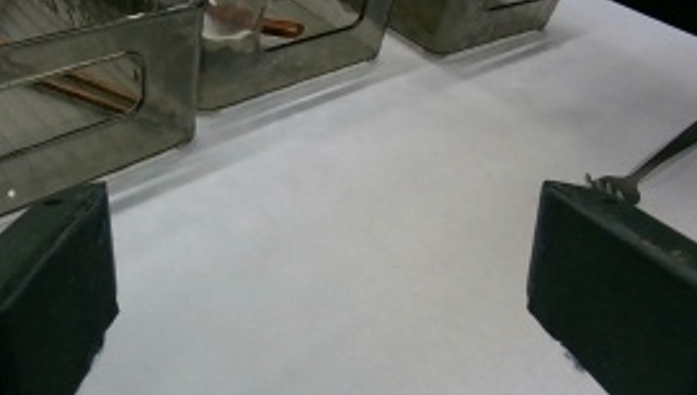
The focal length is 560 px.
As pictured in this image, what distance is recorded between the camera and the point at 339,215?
0.872ft

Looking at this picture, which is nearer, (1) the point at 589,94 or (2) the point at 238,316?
(2) the point at 238,316

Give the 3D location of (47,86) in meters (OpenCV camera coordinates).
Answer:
(-0.160, -0.059, 0.278)

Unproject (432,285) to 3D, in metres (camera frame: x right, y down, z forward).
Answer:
(0.035, 0.037, 0.247)

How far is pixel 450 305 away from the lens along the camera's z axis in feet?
0.793

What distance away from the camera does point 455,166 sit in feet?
1.034

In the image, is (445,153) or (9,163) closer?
(9,163)

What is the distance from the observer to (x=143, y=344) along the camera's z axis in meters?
0.194

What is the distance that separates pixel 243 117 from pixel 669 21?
564 mm

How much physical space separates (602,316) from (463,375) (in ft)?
0.456

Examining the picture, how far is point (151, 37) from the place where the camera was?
0.718 feet

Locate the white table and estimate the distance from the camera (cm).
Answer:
[339, 225], 26.1 cm

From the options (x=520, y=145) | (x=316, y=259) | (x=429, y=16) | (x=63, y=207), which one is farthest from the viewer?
(x=429, y=16)

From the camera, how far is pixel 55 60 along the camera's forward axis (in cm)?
19.1

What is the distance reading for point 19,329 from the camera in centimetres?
6.3

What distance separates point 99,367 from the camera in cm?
18.3

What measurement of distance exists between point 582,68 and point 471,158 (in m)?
0.179

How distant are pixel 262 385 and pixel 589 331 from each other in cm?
13.1
